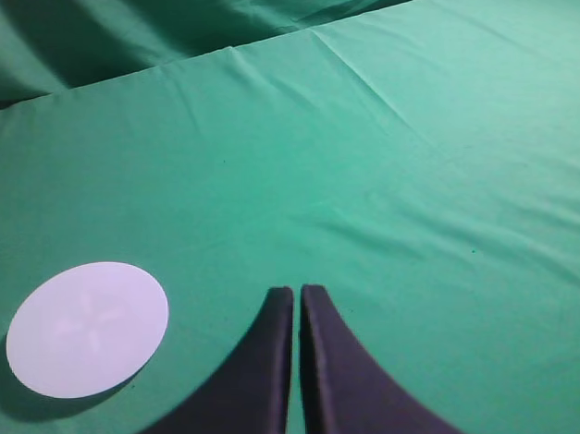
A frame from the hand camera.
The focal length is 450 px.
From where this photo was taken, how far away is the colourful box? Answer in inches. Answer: There isn't a colourful box in this view.
